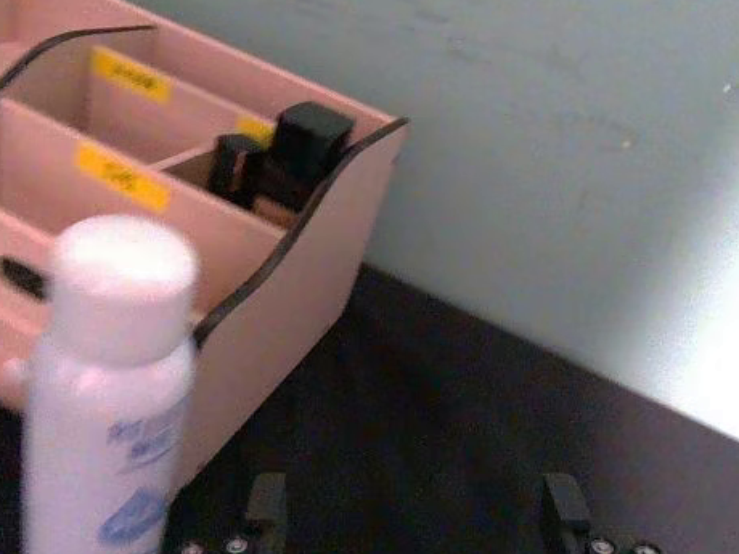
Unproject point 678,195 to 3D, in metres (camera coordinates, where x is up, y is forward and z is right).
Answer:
(0.054, 0.409, 0.202)

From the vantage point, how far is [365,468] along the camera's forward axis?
1.045 feet

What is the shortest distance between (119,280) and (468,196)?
1.114 ft

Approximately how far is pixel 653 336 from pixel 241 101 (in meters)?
0.326

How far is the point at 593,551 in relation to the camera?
0.133 m

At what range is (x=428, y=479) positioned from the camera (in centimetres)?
32.5

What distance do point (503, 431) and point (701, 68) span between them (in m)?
0.248

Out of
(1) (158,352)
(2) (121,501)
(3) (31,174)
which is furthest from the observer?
(3) (31,174)

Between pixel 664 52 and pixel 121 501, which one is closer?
pixel 121 501

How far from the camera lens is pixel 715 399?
0.454m

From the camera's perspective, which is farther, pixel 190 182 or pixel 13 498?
pixel 190 182

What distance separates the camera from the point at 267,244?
0.907ft

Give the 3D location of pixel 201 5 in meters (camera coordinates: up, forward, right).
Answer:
(0.200, 0.472, -0.123)

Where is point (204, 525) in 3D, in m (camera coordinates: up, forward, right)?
(-0.106, 0.268, -0.070)

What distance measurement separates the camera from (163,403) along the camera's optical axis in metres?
0.171

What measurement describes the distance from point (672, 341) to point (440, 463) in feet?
0.716

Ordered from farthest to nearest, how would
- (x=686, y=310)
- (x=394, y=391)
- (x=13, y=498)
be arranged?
(x=686, y=310), (x=394, y=391), (x=13, y=498)

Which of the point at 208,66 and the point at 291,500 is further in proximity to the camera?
the point at 208,66

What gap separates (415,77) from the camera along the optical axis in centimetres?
43.8

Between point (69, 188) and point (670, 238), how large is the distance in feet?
1.197

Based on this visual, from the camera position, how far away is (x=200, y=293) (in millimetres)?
302

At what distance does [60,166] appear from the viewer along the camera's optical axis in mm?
303

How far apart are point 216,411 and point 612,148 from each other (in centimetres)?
30.1
